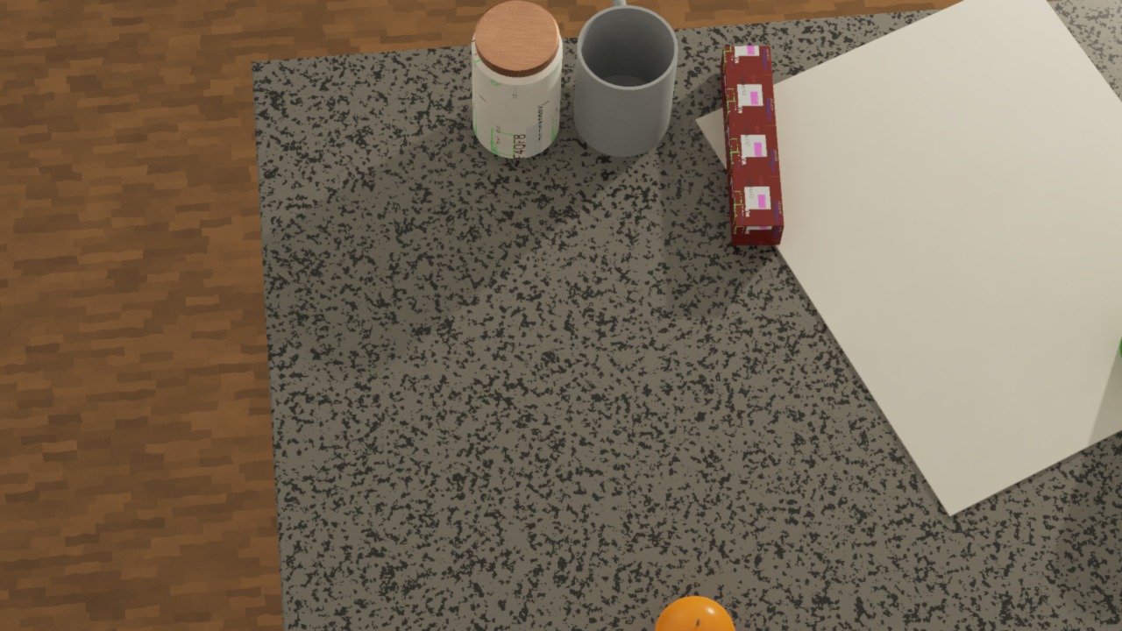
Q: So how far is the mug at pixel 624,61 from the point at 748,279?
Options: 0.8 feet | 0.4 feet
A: 0.8 feet
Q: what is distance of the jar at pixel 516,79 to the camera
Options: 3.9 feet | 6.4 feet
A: 6.4 feet
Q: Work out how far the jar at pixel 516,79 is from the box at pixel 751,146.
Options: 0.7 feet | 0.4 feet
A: 0.7 feet
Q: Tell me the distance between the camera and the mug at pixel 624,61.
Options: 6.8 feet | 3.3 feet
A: 6.8 feet
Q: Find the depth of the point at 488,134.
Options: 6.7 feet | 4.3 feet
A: 6.7 feet
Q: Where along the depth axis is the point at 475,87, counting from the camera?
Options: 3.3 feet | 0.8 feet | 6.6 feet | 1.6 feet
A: 6.6 feet
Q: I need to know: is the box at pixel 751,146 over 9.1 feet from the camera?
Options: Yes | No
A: No
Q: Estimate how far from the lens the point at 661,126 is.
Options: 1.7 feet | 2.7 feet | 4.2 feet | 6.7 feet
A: 6.7 feet
